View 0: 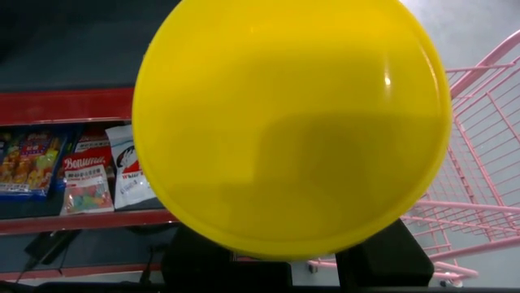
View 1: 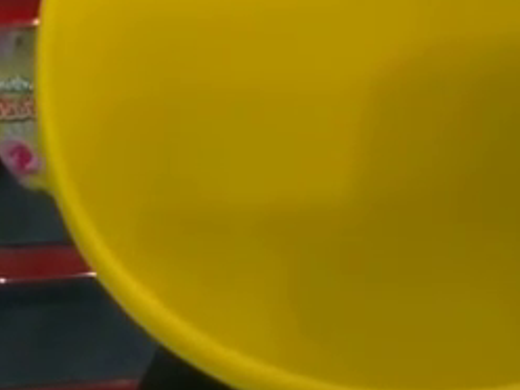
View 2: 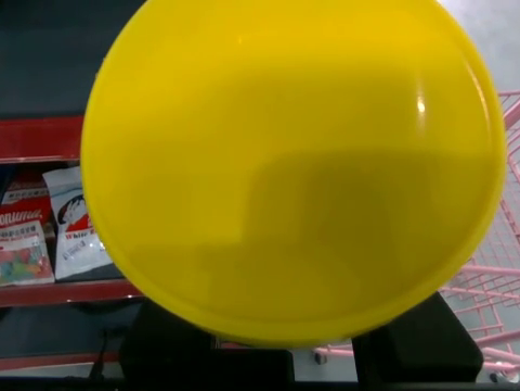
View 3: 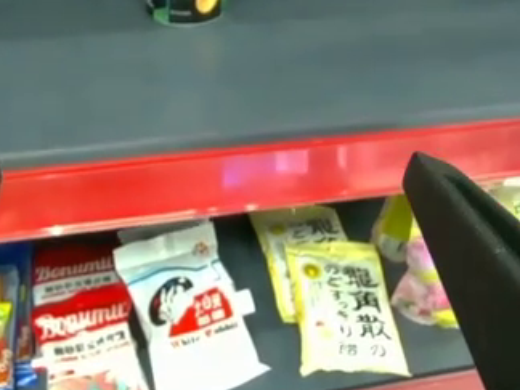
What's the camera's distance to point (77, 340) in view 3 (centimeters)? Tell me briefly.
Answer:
Approximately 61.4 cm.
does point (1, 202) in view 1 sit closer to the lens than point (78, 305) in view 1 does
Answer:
yes
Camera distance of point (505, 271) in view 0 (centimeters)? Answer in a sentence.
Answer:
Point (505, 271) in view 0 sits about 110.4 cm away.
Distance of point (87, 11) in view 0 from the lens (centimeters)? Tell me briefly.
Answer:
Around 41.2 cm.
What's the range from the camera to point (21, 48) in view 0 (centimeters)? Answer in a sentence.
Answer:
It's about 35.5 cm away.
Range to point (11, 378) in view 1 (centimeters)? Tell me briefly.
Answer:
Close to 113.4 cm.
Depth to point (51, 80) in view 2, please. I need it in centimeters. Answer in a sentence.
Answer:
Its depth is about 33.7 cm.
